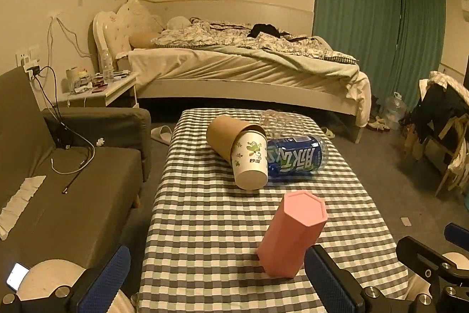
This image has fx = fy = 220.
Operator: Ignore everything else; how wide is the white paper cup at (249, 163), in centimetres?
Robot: 5.7cm
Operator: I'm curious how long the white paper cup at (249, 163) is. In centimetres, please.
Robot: 10.1cm
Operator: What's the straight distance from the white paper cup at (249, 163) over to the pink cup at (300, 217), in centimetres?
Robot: 15.2cm
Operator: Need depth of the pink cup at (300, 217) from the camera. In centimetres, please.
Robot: 19.8cm
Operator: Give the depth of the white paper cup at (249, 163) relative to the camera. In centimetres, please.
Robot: 33.3cm
